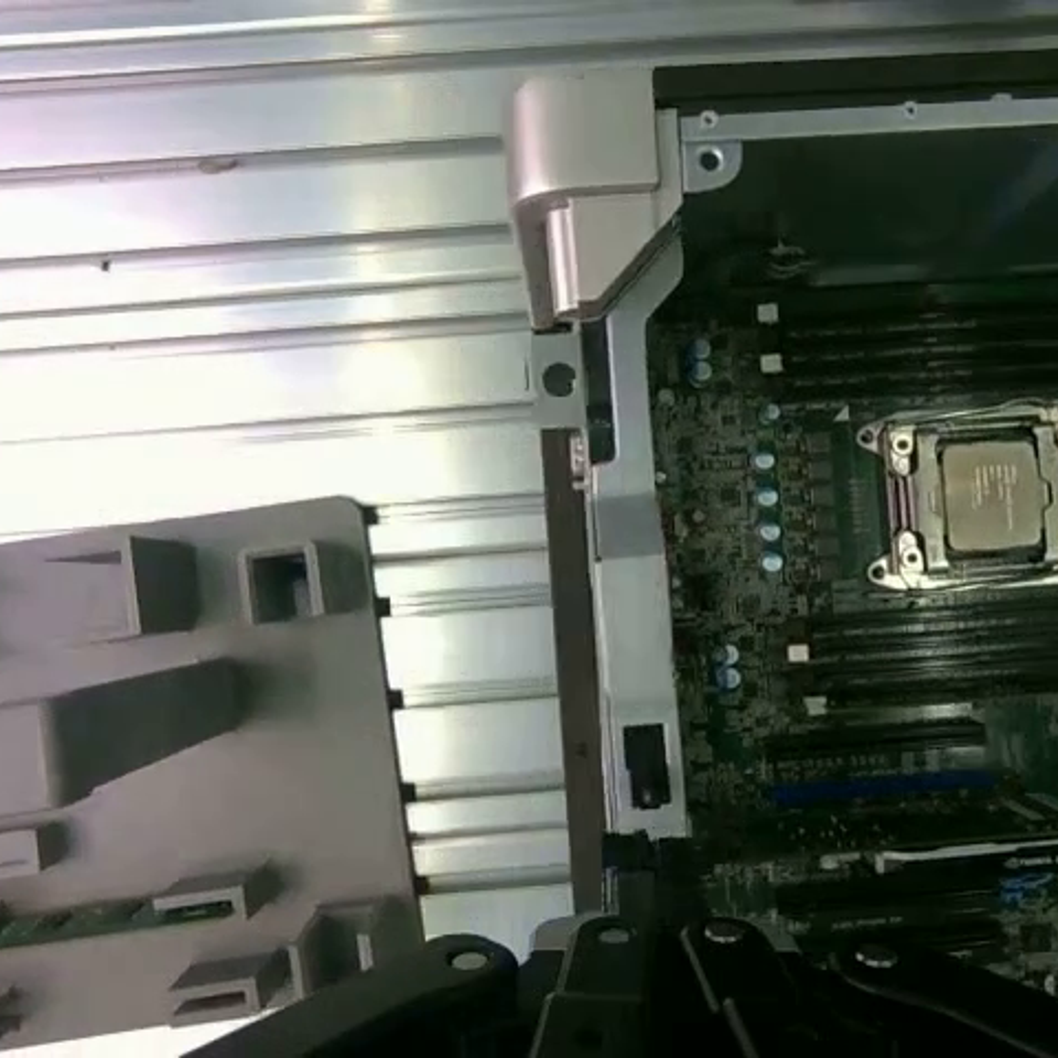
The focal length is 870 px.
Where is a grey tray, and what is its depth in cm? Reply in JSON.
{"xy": [316, 750], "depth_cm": 36.3}
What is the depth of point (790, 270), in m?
0.341
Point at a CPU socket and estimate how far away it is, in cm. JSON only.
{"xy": [992, 497], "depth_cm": 35.4}
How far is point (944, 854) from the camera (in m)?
0.285
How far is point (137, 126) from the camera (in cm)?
37.7
